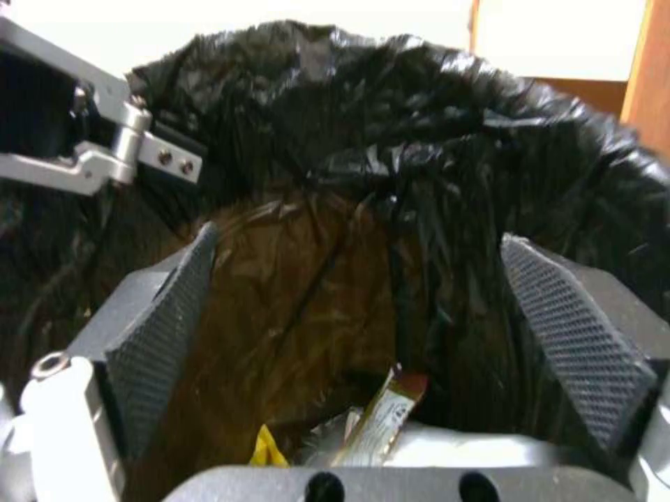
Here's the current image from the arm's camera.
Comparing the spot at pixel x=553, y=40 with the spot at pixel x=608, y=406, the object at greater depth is the spot at pixel x=553, y=40.
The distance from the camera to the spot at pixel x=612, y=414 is 7.6cm.
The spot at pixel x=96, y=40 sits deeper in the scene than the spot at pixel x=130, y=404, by 48.0cm.
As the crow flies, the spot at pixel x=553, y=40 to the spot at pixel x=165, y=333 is 89.7cm.
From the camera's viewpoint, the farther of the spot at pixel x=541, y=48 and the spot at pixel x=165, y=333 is the spot at pixel x=541, y=48.
